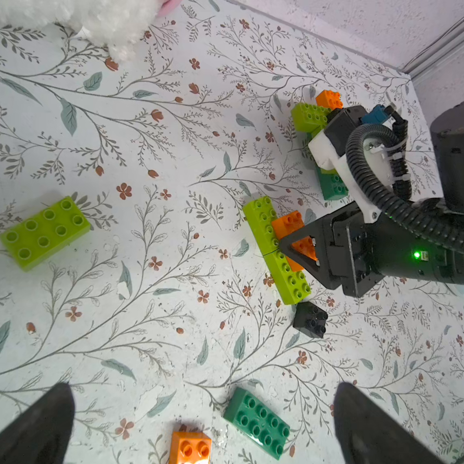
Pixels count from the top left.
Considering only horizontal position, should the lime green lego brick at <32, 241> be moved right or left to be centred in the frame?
Right
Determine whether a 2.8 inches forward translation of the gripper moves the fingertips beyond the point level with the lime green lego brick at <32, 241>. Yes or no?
No
